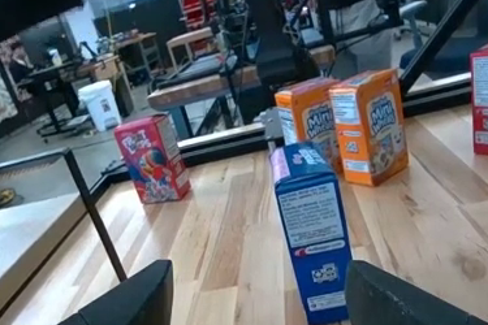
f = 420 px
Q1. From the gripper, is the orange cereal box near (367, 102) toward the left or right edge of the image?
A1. right

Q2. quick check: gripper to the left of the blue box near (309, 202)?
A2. Yes

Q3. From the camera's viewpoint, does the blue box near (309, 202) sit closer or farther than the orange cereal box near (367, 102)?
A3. closer

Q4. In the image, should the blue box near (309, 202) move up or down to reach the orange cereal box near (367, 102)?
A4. up

